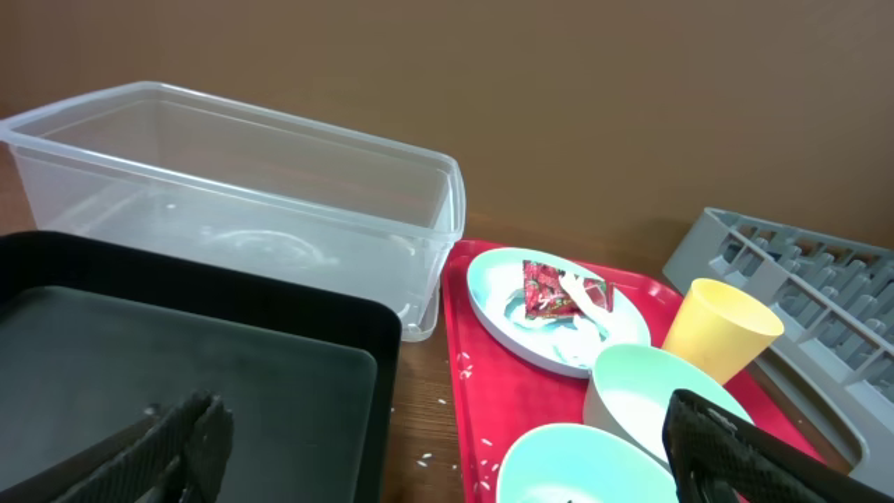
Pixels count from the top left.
If you extend the line from the yellow cup through the red snack wrapper beyond the red snack wrapper, does it keep heading right or left horizontally?
left
Reading across the image the way English is read, which one comes later, the yellow cup or the red snack wrapper?
the yellow cup
